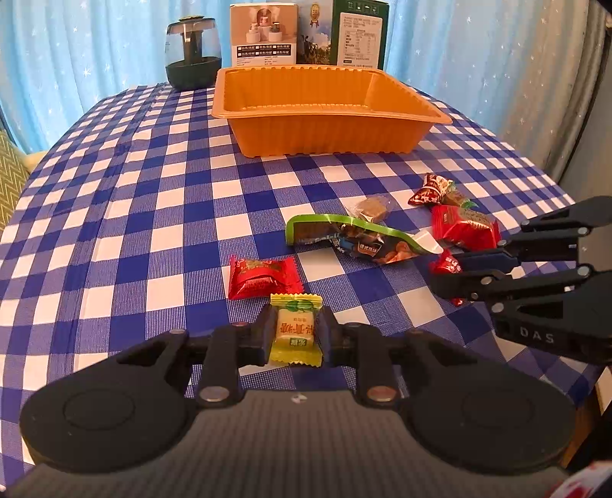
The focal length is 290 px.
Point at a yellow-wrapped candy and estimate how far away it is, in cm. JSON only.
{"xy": [294, 328], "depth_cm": 14.2}
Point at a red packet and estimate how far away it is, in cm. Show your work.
Location: (262, 277)
Opposite edges: (229, 278), (300, 278)
Apparent size = 300 − 229 = 71 px
Physical size ≈ 4.5 cm
Depth = focal length × physical size ÷ apparent size = 290 × 4.5 ÷ 71 = 18.4 cm
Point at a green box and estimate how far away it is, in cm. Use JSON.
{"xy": [357, 32], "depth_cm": 42.7}
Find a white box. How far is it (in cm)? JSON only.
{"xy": [264, 34], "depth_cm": 45.6}
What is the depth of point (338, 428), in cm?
4.9
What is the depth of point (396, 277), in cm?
20.0
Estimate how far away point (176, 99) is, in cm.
48.0
